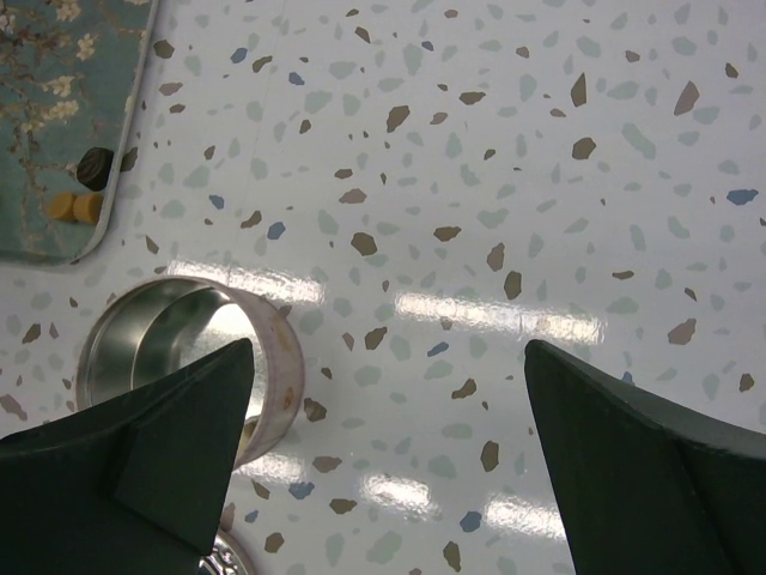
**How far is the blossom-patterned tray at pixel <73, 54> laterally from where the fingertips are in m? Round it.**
0.28m left

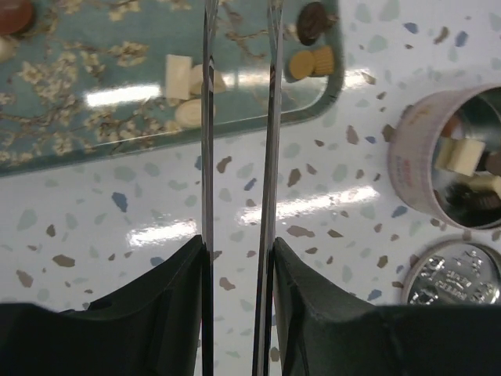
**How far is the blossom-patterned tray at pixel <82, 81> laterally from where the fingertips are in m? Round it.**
0.14m left

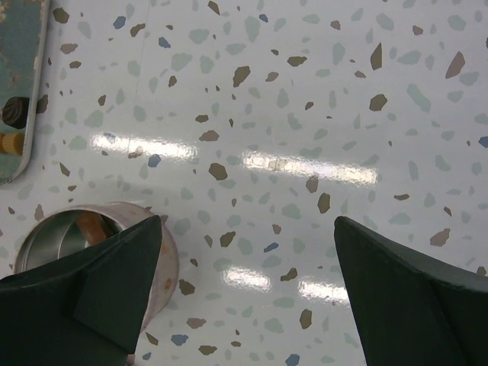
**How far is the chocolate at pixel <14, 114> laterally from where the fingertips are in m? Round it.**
0.25m left

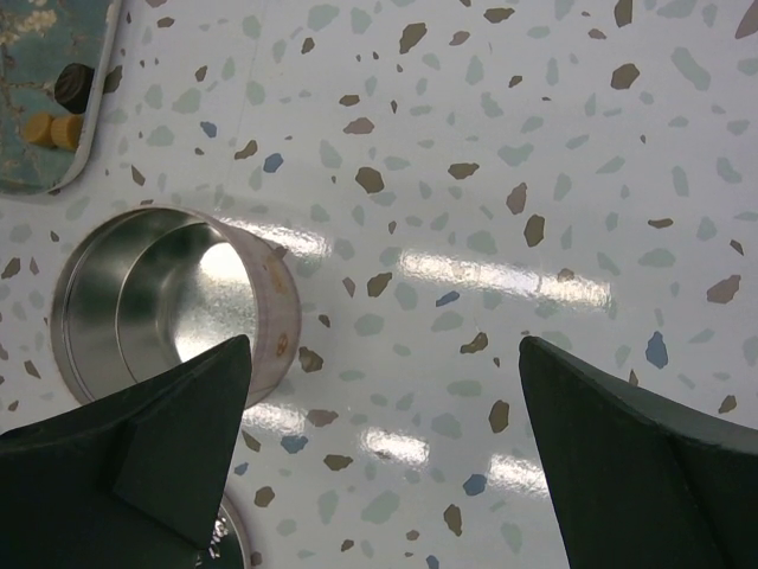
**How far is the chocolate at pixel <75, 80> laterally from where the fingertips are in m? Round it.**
0.23m left

